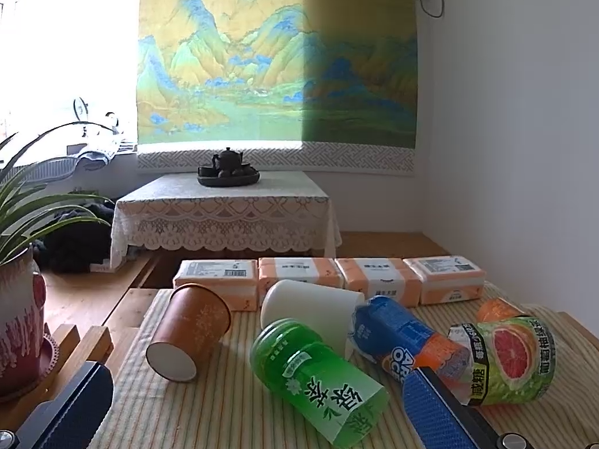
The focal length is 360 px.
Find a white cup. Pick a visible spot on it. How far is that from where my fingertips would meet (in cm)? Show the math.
Where the fingertips would meet: pixel (258, 353), depth ≈ 13.1 cm
White cup: pixel (309, 307), depth ≈ 35.7 cm
Forward = object depth - fingertip depth = 35.7 - 13.1 = 22.6 cm
Right of the fingertips ≈ 5.0 cm
Down from the fingertips ≈ 1.3 cm
Total distance = √(forward² + right² + down²) = √(22.6² + 5.0² + 1.3²) = 23.2 cm
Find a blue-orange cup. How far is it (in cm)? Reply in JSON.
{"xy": [407, 343], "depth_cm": 30.0}
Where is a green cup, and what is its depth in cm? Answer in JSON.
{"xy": [318, 383], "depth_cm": 25.8}
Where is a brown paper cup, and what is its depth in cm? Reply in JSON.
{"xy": [189, 332], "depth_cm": 32.8}
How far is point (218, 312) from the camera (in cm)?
36.9
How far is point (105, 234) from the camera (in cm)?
130.2
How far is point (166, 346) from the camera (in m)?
0.31
